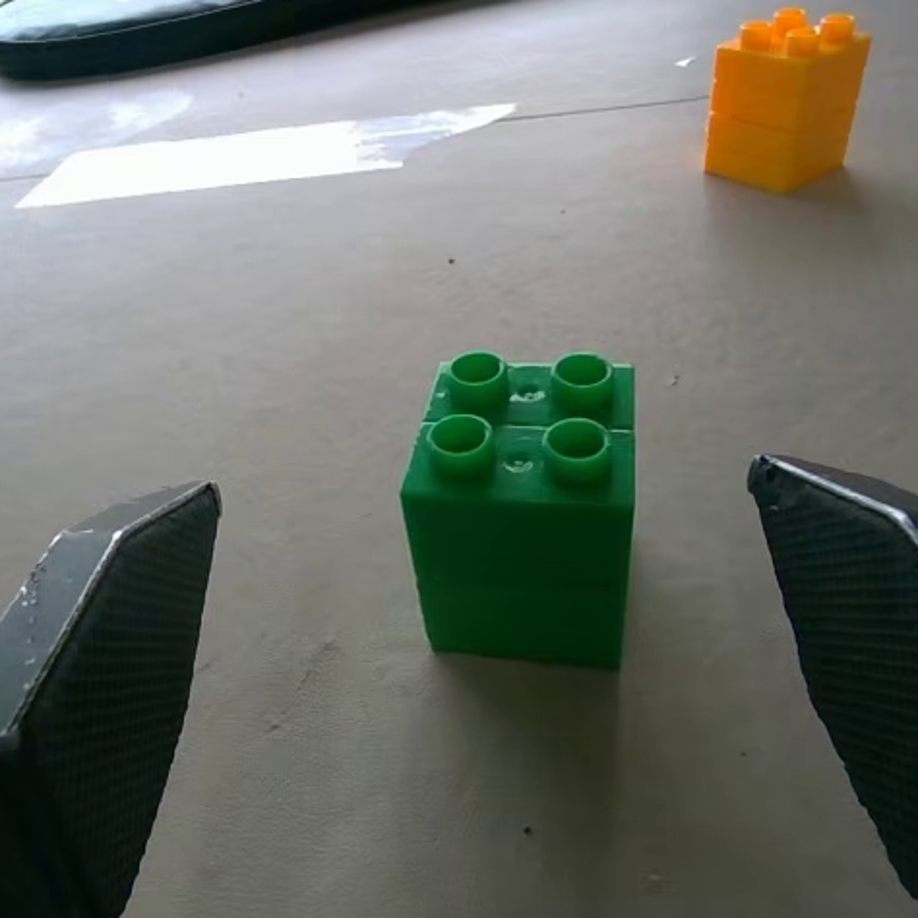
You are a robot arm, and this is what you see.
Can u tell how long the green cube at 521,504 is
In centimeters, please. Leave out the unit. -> 5.0
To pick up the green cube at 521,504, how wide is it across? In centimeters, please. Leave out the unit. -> 3.3
